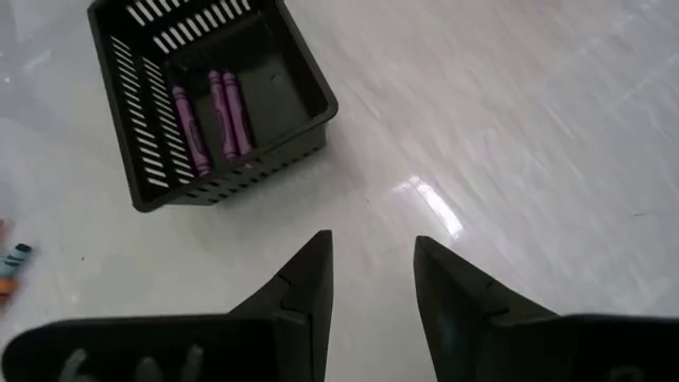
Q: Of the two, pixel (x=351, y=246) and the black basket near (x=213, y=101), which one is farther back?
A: The black basket near (x=213, y=101)
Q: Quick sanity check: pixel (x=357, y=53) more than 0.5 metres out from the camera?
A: No
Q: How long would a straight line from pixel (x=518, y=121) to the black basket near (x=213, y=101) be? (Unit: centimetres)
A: ~19.9 centimetres
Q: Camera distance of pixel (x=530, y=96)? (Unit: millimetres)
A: ~203 millimetres
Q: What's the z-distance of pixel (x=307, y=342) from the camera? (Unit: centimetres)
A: ~6.4 centimetres
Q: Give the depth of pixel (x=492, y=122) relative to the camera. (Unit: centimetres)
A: ~20.2 centimetres
